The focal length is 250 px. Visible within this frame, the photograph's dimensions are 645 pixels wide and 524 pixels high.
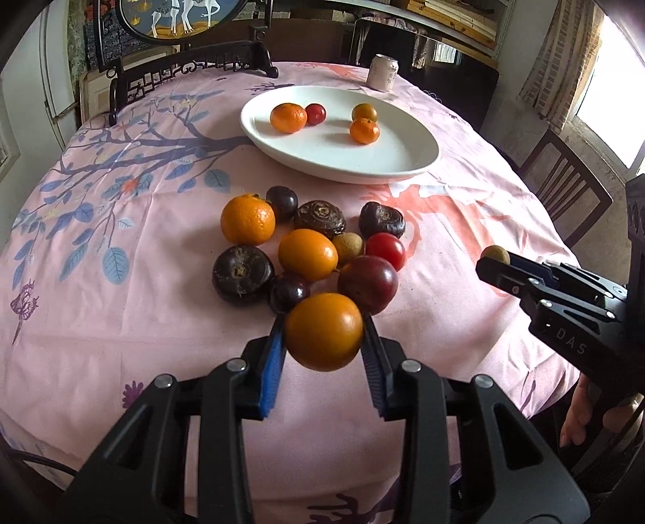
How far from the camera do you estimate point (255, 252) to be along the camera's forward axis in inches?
6.36

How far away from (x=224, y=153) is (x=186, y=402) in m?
0.261

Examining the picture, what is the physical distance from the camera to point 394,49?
1.821m

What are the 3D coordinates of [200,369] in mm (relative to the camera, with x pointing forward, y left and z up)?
(127, 75, -70)

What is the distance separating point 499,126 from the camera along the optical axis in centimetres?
112.2

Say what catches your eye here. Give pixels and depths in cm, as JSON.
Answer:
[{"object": "orange fruit", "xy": [323, 331], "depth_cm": 9.9}]

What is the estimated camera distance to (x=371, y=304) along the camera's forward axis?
0.149m

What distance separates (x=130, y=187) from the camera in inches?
8.10

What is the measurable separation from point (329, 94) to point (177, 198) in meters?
0.294

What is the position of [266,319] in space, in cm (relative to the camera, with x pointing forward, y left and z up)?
(15.6, 3.7, -4.1)

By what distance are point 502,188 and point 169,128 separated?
52.2cm

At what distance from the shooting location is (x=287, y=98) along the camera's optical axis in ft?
1.035

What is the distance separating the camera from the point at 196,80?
409 millimetres

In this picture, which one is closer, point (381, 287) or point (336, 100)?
point (381, 287)

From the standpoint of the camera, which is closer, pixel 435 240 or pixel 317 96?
pixel 435 240

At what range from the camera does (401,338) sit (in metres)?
0.160

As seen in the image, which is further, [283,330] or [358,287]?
[358,287]

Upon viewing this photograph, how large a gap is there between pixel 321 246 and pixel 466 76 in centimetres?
190.1
